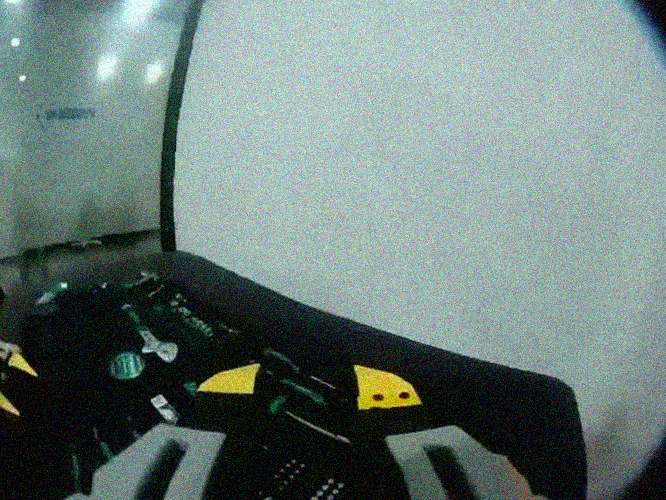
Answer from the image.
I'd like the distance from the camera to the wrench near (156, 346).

10.8 in.

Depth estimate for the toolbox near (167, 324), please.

13.0 in.

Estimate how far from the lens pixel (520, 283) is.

12.8 in.

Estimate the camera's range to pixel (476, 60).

11.3 in.

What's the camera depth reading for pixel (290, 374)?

11.3 in.

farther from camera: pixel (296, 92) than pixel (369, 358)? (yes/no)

Yes.

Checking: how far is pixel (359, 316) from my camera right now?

20.1 in.

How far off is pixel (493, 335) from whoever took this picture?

14.2 in.

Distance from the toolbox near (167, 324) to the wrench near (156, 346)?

2.4 in.

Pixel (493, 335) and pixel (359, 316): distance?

10.5 in.

